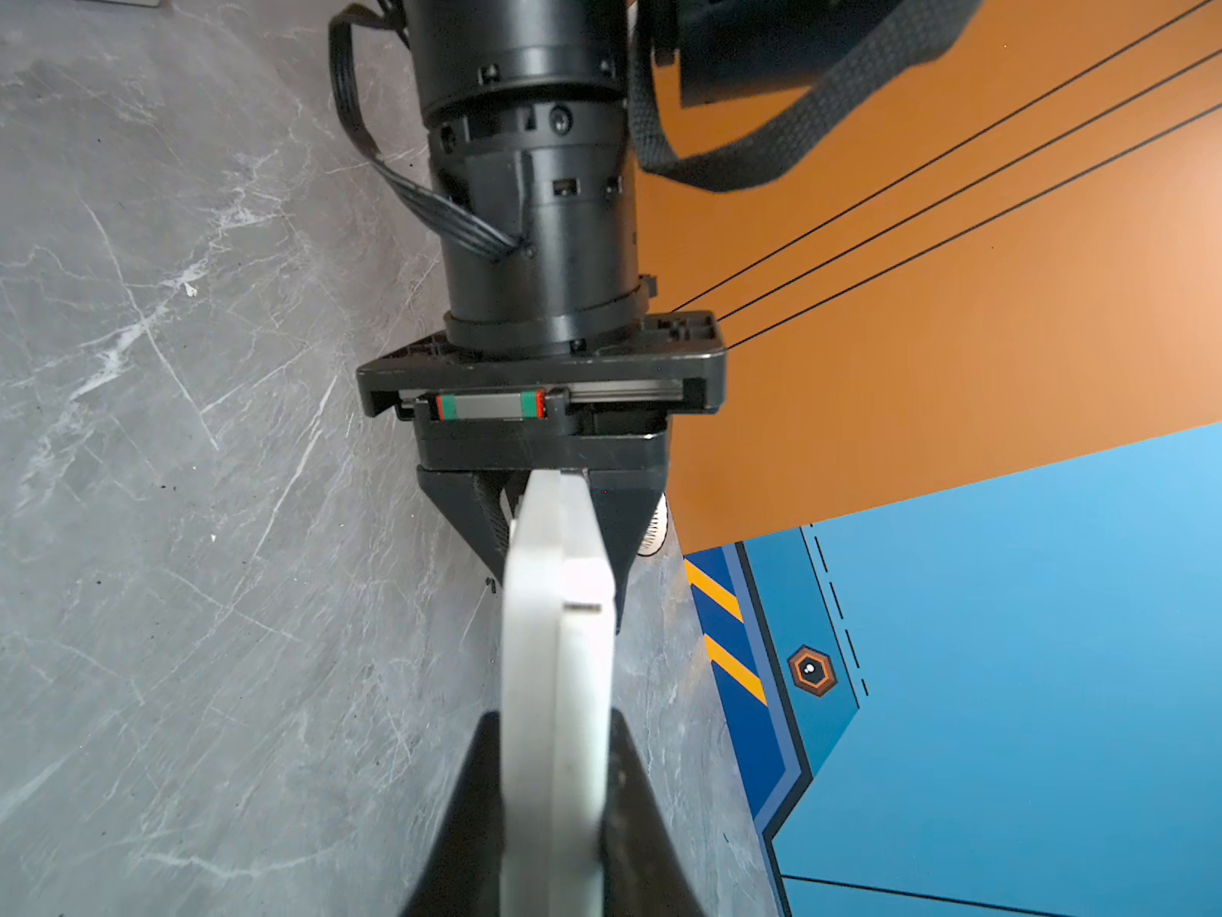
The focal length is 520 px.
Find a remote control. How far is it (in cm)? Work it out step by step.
Position in the image: (553, 634)
Edge pixels: (501, 692), (611, 695)
Size in pixels = sqrt((611 - 501)^2 + (695 - 692)^2) = 110 px
True size ≈ 1.4 cm
Distance = focal length * true size / size in pixels = 520 * 1.4 / 110 = 6.6 cm
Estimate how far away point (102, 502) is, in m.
0.240
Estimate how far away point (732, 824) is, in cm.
53.5
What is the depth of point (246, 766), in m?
0.249
